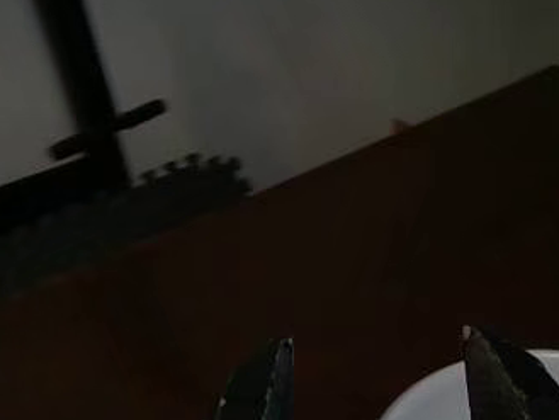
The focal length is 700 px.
Camera distance of the spot at pixel 481,257 (inches)? Tell me briefly.
Estimated at 18.4 inches.
What is the distance between the spot at pixel 369,259 and the spot at pixel 320,313, measured point to point (inches)? Tell me briefly.
Around 2.8 inches, point to point.
Let me know the depth of the spot at pixel 369,259. I need it in inches. Tell me briefly.
About 19.3 inches.
The spot at pixel 320,313 — depth (inches)? Tell me briefly.
It's 17.3 inches away.
Estimate depth: the spot at pixel 146,335. I need it in inches. Tell me briefly.
The camera is 17.9 inches from the spot at pixel 146,335.
In terms of distance to the camera, which is greater: the spot at pixel 429,410 or the spot at pixel 505,284? Tell me briefly.
The spot at pixel 505,284 sits farther back.
I need to know if the spot at pixel 131,388 is closer than 30 inches to the camera.
yep
